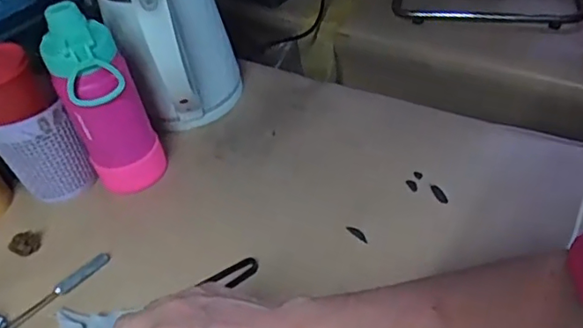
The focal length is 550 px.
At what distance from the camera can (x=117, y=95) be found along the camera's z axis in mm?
561

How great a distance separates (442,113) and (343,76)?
28.6 centimetres

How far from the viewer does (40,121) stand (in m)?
0.585

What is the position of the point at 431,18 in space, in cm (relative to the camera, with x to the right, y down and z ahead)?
(22.0, -22.8, 85.5)

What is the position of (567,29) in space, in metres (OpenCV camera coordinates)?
(0.414, -0.202, 0.811)

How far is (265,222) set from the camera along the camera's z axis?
0.612 metres

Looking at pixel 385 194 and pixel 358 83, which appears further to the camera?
pixel 358 83

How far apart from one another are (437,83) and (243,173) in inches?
14.11

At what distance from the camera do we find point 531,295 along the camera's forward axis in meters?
0.356

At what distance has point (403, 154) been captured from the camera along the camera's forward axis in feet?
2.018

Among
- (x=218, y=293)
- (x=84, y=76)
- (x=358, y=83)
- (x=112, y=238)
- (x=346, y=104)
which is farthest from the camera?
(x=358, y=83)

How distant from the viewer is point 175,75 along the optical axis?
0.614m

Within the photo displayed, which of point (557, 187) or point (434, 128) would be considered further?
point (434, 128)

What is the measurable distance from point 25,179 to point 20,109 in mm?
87

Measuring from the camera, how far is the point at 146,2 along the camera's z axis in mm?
563

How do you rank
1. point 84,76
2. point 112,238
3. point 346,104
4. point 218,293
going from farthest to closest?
point 346,104 > point 112,238 > point 84,76 > point 218,293

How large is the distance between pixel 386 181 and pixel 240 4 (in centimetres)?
55.4

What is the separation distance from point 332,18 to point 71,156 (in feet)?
1.602

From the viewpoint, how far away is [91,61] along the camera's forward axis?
0.532 meters

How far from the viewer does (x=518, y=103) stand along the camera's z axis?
79.6 centimetres

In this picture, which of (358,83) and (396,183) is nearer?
(396,183)

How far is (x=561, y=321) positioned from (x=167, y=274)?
38.2 centimetres

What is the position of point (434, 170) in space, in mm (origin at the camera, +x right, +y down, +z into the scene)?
(157, 7, 599)
